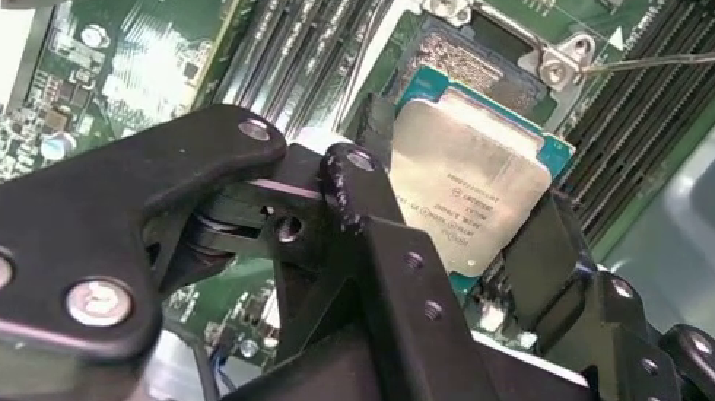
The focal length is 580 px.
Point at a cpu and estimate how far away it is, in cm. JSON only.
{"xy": [469, 180], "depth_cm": 14.4}
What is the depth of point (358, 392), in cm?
6.9
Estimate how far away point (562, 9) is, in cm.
20.3
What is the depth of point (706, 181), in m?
0.222
